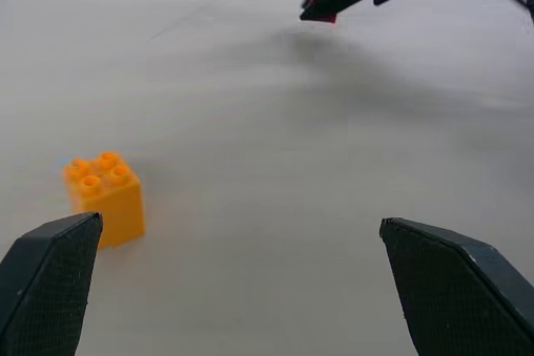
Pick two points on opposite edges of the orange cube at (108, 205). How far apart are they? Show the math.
True span ≈ 4.9 cm
Edge pixels: (96, 156), (118, 244)
Apparent span = √((118 - 96)² + (244 - 156)²) = 91 px
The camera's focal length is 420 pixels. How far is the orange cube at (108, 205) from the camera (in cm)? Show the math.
Distance = focal length · true span / apparent span = 420 · 4.9 / 91 = 22.6 cm
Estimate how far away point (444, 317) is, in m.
0.07
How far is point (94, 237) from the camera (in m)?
0.10
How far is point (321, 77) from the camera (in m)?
0.39
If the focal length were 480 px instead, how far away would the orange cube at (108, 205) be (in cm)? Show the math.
Distance = focal length · true span / apparent span = 480 · 4.9 / 91 = 25.8 cm
